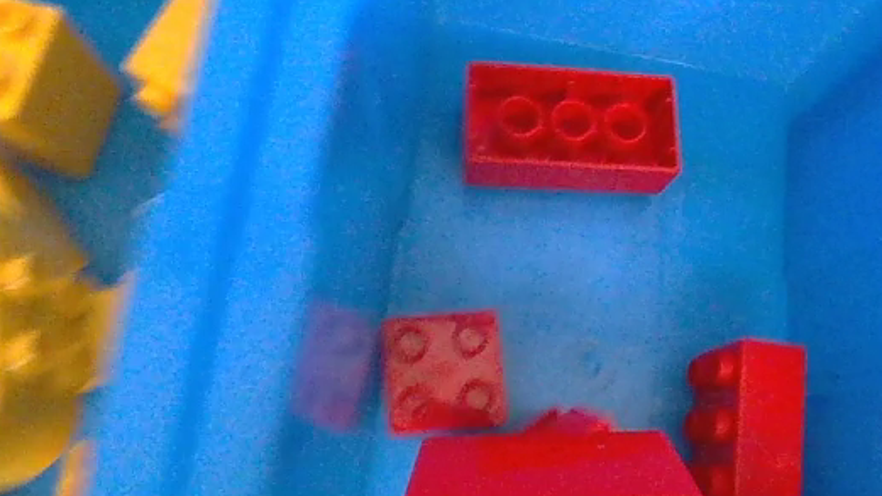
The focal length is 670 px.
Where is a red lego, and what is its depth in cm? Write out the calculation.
Position in the image: (547, 127)
Edge pixels: (466, 122), (677, 136)
Apparent size = sqrt((677 - 466)^2 + (136 - 122)^2) = 211 px
Physical size ≈ 6.3 cm
Depth = focal length * physical size / apparent size = 670 * 6.3 / 211 = 20.0 cm
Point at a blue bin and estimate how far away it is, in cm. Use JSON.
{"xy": [862, 51], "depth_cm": 19.5}
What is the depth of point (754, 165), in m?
0.228
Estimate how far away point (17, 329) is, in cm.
13.0
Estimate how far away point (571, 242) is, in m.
0.212
